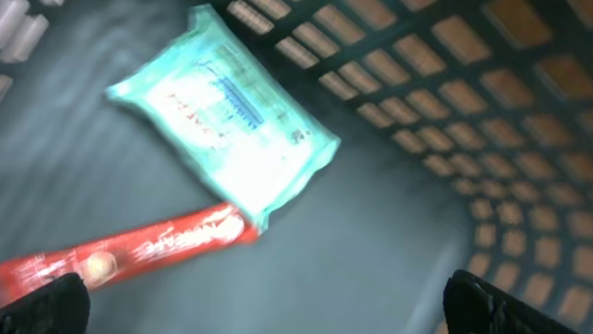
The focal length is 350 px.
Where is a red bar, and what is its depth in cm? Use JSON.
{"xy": [128, 248], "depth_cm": 21.4}
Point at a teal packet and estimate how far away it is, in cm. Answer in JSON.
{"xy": [224, 126], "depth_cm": 20.7}
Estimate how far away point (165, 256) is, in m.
0.221
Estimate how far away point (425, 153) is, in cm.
26.3
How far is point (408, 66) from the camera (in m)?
0.183
